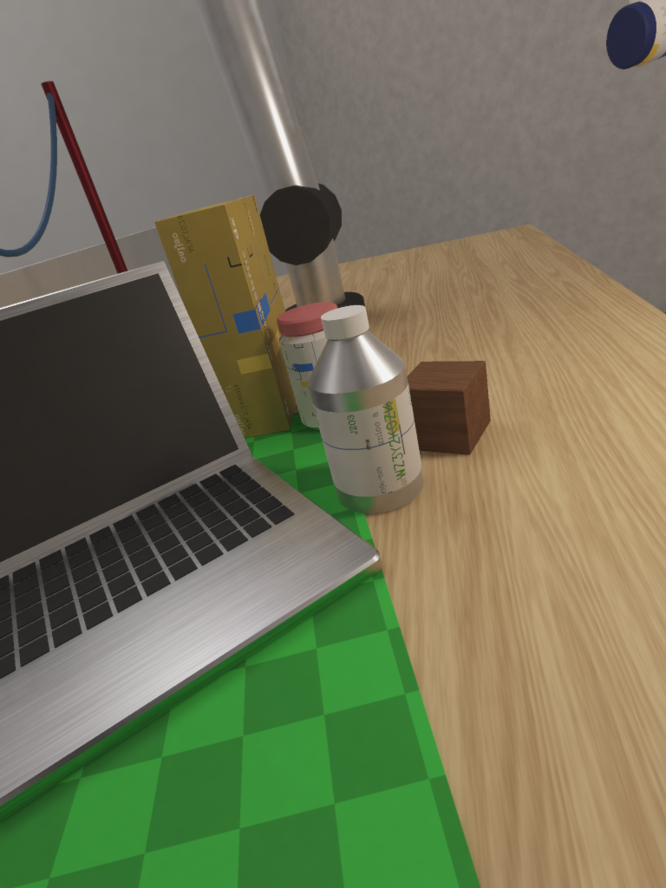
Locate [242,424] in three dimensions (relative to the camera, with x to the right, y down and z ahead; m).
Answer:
(-0.092, -0.020, 0.526)

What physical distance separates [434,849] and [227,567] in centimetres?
19.4

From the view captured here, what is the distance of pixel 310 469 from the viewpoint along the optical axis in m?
0.449

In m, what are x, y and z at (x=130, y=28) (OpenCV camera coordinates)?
(-1.233, -2.533, 3.138)

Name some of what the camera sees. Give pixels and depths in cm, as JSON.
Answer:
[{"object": "cube", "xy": [449, 405], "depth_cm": 40.1}, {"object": "jar", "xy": [637, 34], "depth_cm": 59.1}]

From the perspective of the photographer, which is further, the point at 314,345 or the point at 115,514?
the point at 314,345

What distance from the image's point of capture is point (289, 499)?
15.40 inches

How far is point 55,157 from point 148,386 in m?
0.412

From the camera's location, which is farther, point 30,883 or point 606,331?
point 606,331

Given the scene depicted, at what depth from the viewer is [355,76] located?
365.3cm

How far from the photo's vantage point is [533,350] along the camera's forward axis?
0.574m

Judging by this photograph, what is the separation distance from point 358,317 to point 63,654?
268 millimetres

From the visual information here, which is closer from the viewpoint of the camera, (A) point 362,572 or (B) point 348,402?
(A) point 362,572

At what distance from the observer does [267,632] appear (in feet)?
0.928

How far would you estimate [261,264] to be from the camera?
53.8 centimetres

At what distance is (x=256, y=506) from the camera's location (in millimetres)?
392

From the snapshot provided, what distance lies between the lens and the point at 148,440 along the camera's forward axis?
0.434 m

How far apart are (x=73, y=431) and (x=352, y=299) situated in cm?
53.1
